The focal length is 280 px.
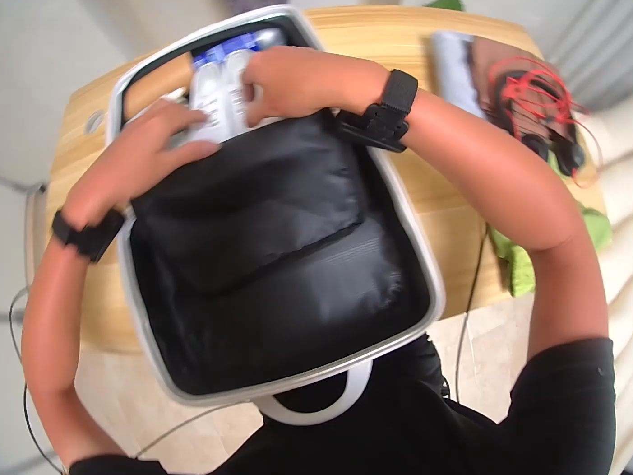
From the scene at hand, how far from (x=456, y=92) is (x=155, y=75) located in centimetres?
46.4

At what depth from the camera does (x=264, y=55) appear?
208mm

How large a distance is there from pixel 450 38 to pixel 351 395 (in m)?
0.558

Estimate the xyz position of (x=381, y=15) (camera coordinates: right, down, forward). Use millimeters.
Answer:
(127, -435, 407)

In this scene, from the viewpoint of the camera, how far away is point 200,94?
1.084 feet

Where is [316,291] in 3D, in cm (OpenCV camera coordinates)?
(-0.1, 6.6, 33.9)

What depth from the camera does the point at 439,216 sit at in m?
0.342

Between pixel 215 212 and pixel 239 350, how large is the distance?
179 mm

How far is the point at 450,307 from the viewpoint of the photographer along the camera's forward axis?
327mm

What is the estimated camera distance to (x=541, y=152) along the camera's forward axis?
26.5 centimetres

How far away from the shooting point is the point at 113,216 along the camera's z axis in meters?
0.236

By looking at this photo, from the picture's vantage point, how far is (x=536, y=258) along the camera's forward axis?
7.99 inches

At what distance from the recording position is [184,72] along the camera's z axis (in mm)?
322

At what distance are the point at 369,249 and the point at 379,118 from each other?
6.93 inches

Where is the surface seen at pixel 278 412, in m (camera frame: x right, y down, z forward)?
(-0.044, 0.202, 0.271)

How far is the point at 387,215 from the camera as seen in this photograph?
0.334 metres
